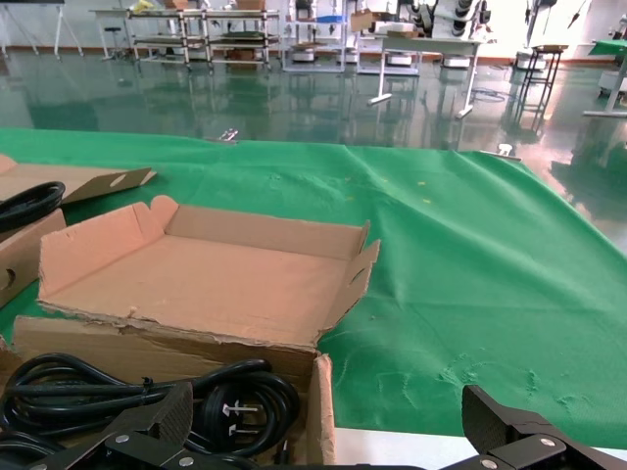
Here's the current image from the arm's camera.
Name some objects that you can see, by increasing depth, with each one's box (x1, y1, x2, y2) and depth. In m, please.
black power cable: [0, 353, 300, 468], 0.240 m
open cardboard box: [0, 196, 379, 463], 0.329 m
open cardboard box: [0, 154, 155, 307], 0.354 m
black power cable: [0, 182, 66, 233], 0.369 m
green tablecloth: [0, 129, 627, 447], 0.394 m
white folding table: [368, 37, 482, 118], 3.055 m
open cardboard box: [350, 9, 374, 32], 3.250 m
black stool: [521, 45, 568, 109], 3.778 m
metal shelf rack: [356, 34, 421, 76], 4.460 m
metal shelf rack: [280, 0, 348, 72], 4.650 m
metal shelf rack: [205, 10, 280, 70], 4.684 m
metal shelf rack: [126, 9, 211, 70], 4.824 m
black stool: [104, 26, 124, 60], 5.088 m

